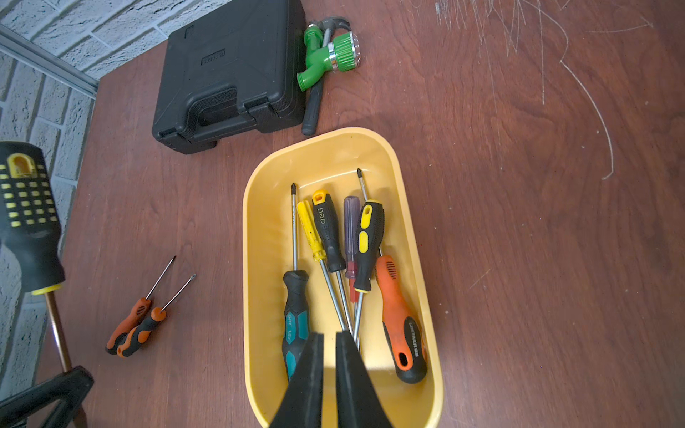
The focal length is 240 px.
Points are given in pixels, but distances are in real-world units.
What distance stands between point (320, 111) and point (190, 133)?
19.8cm

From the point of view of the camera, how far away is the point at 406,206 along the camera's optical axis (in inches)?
7.74

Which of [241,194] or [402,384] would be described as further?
[241,194]

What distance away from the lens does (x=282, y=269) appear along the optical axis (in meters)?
0.285

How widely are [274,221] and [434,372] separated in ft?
0.690

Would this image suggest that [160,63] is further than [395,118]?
Yes

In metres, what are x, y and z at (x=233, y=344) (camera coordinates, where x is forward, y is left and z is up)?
(0.303, 0.124, -0.157)

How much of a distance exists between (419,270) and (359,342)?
0.111m

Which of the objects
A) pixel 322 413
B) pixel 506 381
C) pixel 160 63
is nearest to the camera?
pixel 322 413

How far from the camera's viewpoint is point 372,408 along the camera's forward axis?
0.056 metres

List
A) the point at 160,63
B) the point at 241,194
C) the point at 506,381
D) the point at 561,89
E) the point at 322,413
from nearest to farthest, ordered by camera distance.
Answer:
the point at 322,413
the point at 506,381
the point at 561,89
the point at 241,194
the point at 160,63

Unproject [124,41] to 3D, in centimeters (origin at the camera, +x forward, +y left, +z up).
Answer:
(58.6, 50.7, 38.7)

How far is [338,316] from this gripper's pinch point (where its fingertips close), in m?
0.165

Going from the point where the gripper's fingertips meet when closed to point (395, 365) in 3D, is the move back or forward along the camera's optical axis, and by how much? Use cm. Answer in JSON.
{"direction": "forward", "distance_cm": 11.5}

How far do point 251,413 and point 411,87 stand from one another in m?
0.407

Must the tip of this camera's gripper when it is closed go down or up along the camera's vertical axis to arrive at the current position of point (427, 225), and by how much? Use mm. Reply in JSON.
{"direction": "up", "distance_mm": 36}

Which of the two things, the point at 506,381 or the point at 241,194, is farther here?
the point at 241,194

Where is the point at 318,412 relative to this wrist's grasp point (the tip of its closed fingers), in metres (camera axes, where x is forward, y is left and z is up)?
(-0.023, 0.005, -0.006)

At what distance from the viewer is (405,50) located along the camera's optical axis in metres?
0.310

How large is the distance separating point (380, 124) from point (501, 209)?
6.22 inches

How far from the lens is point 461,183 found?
249 mm

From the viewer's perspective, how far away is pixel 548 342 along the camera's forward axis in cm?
19.9

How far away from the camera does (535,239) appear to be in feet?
0.715

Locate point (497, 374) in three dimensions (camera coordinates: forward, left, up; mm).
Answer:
(205, -142, -131)

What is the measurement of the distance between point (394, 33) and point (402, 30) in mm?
10

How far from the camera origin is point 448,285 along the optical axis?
0.232 metres

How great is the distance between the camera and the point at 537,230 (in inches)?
8.61
